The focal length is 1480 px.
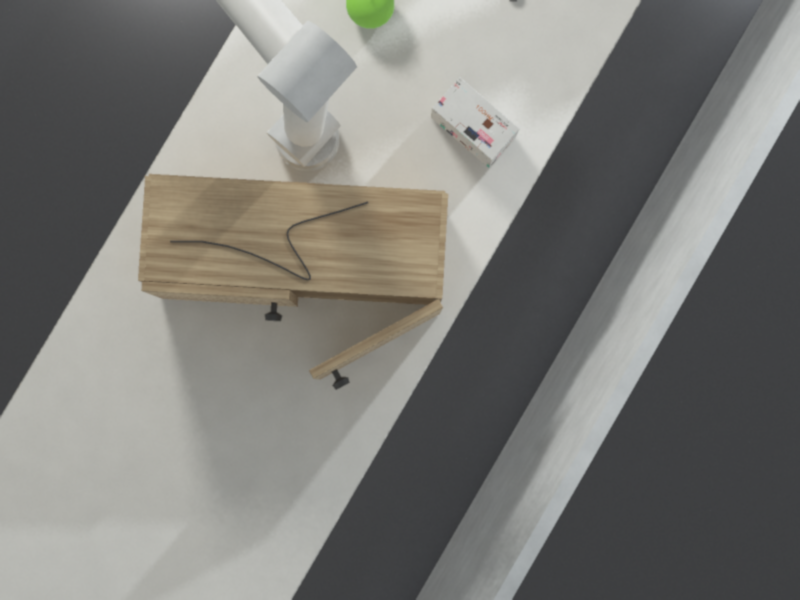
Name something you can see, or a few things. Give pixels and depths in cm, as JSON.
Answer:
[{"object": "box", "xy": [474, 122], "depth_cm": 225.0}]

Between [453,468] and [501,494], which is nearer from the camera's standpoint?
[501,494]

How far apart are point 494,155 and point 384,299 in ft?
0.926

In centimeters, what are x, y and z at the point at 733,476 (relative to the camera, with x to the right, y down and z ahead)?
(68.4, 36.2, 302.8)

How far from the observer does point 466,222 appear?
2321 millimetres

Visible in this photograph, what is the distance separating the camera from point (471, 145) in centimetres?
227.0

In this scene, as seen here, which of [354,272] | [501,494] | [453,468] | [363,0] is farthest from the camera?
[453,468]

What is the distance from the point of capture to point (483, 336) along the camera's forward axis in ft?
9.994

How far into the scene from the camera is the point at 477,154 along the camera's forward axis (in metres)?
2.298

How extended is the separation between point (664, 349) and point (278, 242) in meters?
1.179

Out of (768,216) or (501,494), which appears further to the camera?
(768,216)

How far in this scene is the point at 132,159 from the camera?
10.069ft

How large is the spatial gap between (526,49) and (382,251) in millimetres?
449

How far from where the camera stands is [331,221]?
2.131m

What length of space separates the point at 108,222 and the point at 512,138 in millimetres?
1110

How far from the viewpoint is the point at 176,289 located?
6.973ft

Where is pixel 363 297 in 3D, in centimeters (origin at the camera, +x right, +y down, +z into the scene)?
(-5.7, -0.4, 230.5)

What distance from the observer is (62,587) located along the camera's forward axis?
2.288 meters
